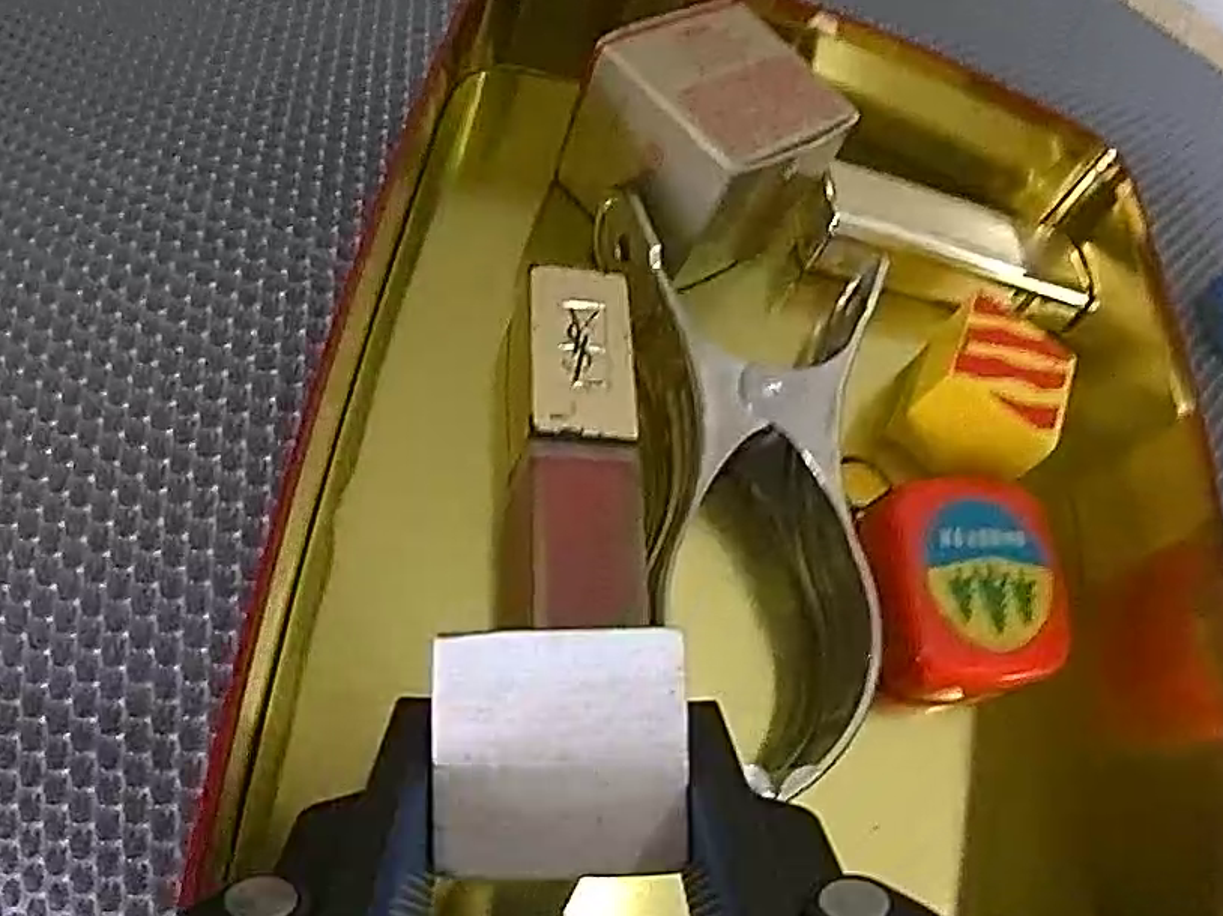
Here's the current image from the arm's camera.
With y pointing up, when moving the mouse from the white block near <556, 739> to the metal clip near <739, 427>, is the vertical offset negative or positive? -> positive
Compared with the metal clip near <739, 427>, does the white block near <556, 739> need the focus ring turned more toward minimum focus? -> yes
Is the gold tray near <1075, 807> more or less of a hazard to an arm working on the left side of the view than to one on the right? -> less
